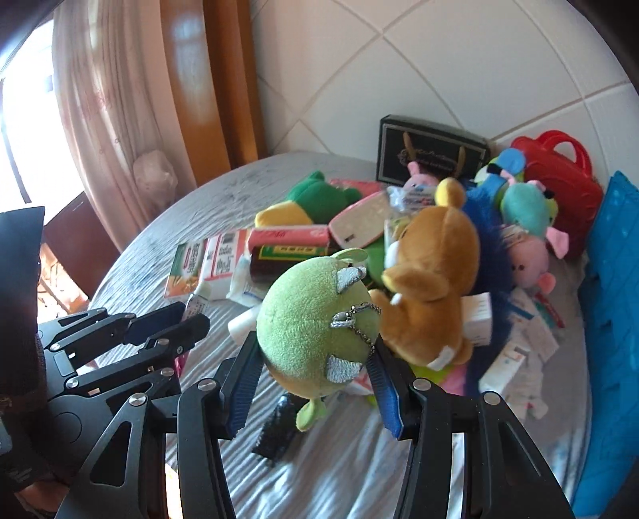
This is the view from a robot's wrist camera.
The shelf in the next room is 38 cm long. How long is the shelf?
The shelf is 38 cm long.
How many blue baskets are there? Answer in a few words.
One blue basket
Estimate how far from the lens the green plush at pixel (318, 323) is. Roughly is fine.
~0.09 meters
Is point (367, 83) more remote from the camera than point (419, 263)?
yes
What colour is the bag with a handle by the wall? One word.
Red
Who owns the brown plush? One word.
Unknown
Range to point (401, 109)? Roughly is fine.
~0.56 meters
